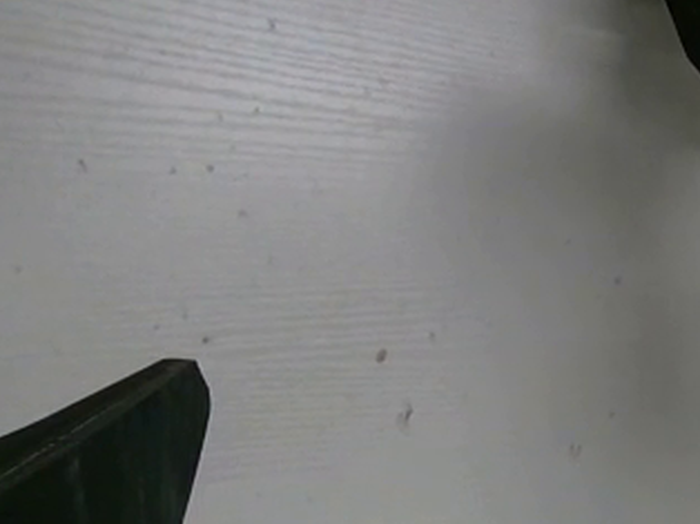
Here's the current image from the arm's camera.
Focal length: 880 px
The difference in camera distance, point x=556, y=386 minus point x=101, y=217, is 71 mm.
The distance from the camera to point x=257, y=447 is 333 mm.
The distance between the lens and point x=284, y=317 is 340 mm.
